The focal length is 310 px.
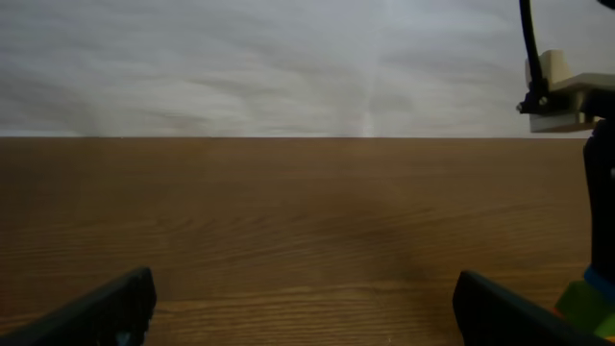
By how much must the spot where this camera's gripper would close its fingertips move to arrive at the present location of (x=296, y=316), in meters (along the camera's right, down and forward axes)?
(-0.004, 0.096, 0.189)

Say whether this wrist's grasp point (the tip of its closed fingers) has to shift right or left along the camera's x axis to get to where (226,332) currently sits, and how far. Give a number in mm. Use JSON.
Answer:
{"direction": "left", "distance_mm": 64}

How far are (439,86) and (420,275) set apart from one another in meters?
0.46

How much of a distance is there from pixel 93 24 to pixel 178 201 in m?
0.33

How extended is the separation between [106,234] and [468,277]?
39.0cm

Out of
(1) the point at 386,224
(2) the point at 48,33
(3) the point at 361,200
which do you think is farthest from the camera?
(2) the point at 48,33

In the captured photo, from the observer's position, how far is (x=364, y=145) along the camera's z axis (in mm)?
640

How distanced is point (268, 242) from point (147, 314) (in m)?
0.28

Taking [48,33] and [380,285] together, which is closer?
[380,285]

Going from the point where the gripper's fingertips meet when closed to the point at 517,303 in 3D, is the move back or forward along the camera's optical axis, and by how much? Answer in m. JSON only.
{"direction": "back", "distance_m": 0.023}

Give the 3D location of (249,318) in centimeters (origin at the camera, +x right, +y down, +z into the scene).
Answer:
(-4.6, 13.1, 28.0)

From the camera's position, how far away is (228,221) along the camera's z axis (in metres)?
0.40

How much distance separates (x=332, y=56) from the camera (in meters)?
0.59

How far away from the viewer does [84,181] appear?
455mm

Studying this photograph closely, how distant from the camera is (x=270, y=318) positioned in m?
0.28

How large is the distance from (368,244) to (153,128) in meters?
0.46

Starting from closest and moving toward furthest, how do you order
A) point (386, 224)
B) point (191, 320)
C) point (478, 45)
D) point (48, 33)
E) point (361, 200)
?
point (191, 320), point (386, 224), point (361, 200), point (48, 33), point (478, 45)

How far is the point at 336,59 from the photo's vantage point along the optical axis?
59.0cm

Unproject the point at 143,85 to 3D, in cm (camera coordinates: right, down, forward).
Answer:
(-28.3, -16.0, 55.8)

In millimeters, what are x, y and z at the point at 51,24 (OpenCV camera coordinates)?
(-395, -237, 489)

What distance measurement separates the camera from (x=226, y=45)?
0.55 metres

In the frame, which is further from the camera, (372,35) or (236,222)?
(372,35)

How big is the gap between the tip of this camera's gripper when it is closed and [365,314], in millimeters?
226

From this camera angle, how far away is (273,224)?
400 millimetres

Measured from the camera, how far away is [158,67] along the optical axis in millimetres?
548

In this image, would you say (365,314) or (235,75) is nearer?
(365,314)

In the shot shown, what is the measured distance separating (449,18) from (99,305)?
68.5 cm
